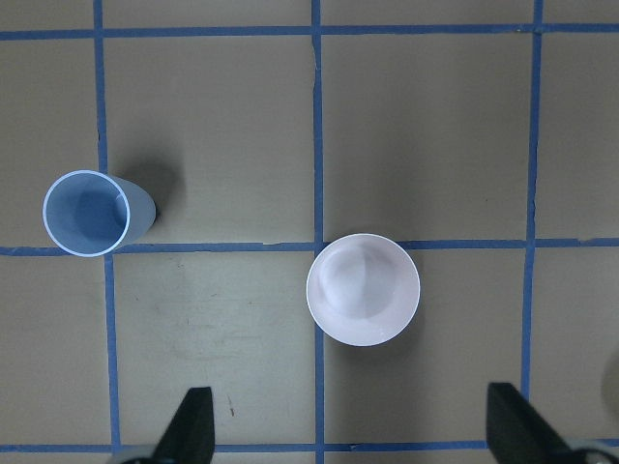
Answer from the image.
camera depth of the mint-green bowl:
No mint-green bowl in this image.
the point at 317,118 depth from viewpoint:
49.6 centimeters.
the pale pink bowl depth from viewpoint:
50.9 centimeters.
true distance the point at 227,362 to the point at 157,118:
28.6 centimeters.
